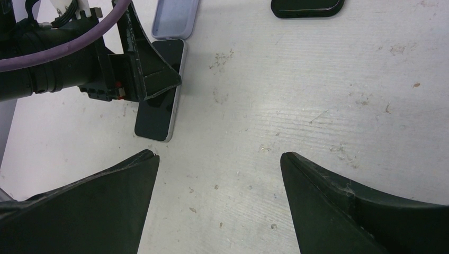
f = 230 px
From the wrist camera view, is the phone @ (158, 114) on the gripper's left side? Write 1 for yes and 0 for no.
1
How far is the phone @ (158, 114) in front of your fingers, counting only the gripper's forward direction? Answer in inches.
5.6 in
